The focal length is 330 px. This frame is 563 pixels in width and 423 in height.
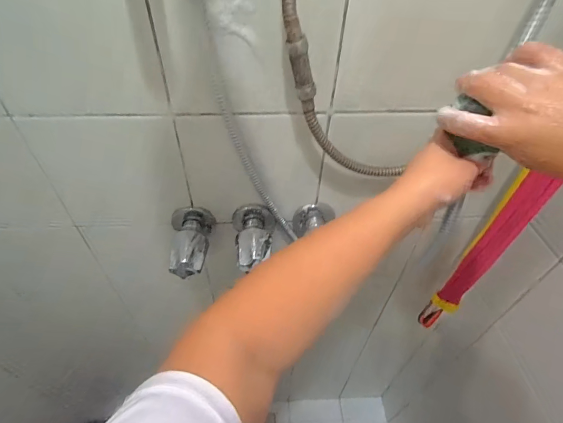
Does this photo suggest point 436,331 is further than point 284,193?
Yes

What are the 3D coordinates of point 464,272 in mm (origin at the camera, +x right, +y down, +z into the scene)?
(330, 110, 604)

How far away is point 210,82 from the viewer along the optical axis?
37.3 cm

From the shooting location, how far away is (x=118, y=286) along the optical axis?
0.678 metres

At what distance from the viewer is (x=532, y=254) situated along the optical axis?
578 millimetres

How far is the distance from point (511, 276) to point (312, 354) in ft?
2.771

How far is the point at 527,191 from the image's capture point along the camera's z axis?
18.43 inches

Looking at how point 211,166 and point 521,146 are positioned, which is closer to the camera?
point 521,146

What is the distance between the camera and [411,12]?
0.350 metres

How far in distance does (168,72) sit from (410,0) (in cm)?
26.8

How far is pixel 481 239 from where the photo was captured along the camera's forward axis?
555 mm

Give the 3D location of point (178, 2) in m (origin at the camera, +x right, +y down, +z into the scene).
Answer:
(-0.103, -0.207, 0.323)

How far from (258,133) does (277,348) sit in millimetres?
273

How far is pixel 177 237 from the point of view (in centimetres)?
48.3

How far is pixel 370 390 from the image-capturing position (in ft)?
4.119

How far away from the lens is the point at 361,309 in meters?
1.297

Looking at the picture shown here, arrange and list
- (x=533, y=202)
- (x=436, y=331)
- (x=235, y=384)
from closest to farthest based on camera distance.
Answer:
(x=235, y=384), (x=533, y=202), (x=436, y=331)

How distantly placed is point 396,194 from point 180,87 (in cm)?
27.0

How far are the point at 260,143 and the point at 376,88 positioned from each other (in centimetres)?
16.0

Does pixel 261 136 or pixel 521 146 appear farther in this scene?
pixel 261 136

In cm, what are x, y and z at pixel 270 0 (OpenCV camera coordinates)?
(-1.2, -21.3, 33.2)

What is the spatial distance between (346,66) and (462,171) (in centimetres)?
17.9

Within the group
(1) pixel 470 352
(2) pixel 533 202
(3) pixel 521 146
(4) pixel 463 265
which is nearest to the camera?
(3) pixel 521 146
